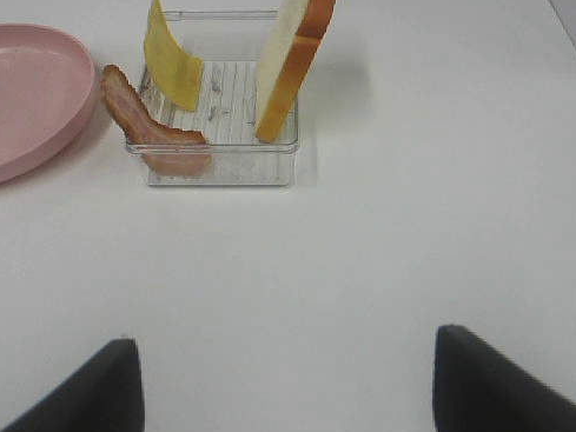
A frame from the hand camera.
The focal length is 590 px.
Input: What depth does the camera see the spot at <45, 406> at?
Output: 89 millimeters
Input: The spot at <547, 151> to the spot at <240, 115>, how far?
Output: 261 millimeters
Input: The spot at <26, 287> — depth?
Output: 413 millimeters
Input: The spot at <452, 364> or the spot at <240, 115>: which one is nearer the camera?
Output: The spot at <452, 364>
